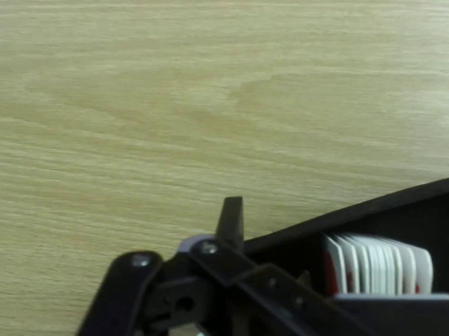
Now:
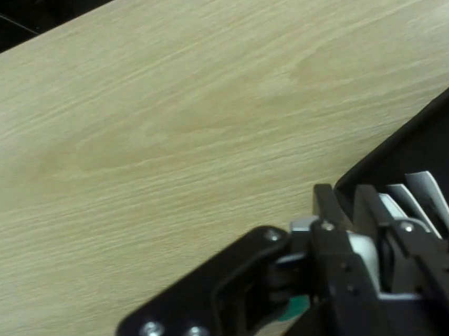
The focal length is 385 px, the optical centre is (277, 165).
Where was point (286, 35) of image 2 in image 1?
[245, 44]
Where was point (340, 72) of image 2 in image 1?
[288, 115]
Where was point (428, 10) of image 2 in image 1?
[414, 89]
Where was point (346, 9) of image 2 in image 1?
[325, 46]
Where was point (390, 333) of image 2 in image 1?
on the gripper
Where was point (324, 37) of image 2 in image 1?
[287, 67]
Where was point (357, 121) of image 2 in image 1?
[284, 181]
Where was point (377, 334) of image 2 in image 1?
on the gripper
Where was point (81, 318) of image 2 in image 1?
out of view
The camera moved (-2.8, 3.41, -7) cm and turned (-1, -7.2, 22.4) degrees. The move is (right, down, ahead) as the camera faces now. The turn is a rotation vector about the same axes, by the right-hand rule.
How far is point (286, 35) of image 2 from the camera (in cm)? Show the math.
Match in image 1: (245, 44)
Lens distortion: small
Corrected for the turn = (245, 44) rotated by (1, 7.2, -22.4) degrees = (247, 50)
Shift in x = 247 - 286 = -39 px
Pixels from centre = 247 - 277 = -30 px
Depth = (focal length * move right - pixels from centre * move ahead) / shift = (385 * (-2.8) - (-30) * (-7)) / (-39) = (-1078 - 210) / (-39) = -1288 / (-39) = 33.0 cm
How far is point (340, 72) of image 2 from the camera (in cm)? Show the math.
Match in image 1: (288, 115)
Lens distortion: small
Corrected for the turn = (288, 115) rotated by (1, 7.2, -22.4) degrees = (314, 98)
Shift in x = 314 - 340 = -26 px
Pixels from centre = 314 - 277 = 37 px
Depth = (focal length * move right - pixels from centre * move ahead) / shift = (385 * (-2.8) - 37 * (-7)) / (-26) = (-1078 - (-259)) / (-26) = -819 / (-26) = 31.5 cm
